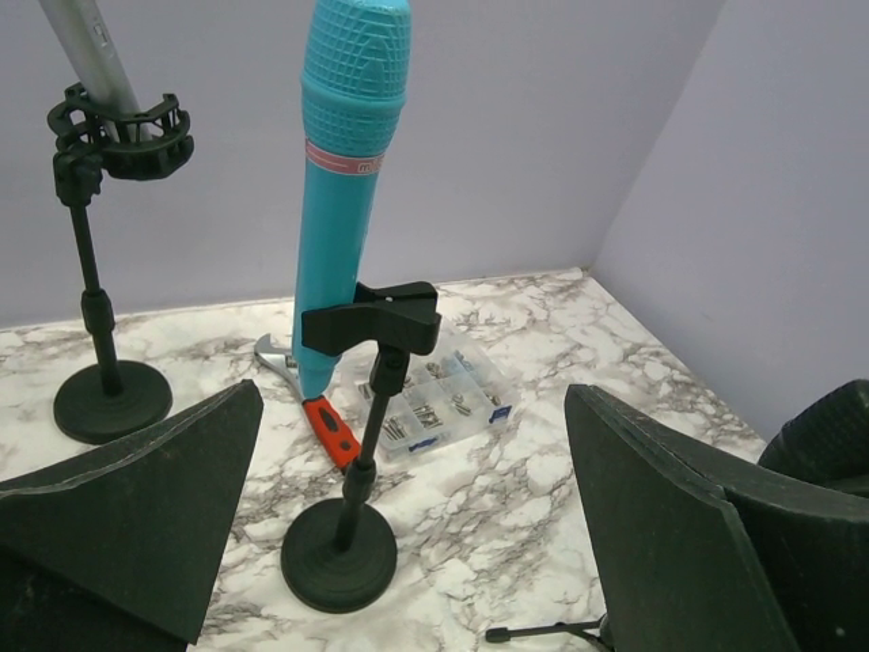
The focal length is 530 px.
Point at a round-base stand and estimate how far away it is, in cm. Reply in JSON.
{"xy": [333, 580], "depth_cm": 47.5}
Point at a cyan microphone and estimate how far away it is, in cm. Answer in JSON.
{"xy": [357, 55], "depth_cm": 20.8}
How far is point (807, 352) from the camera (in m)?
0.778
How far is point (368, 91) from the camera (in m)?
0.217
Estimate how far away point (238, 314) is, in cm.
72.7
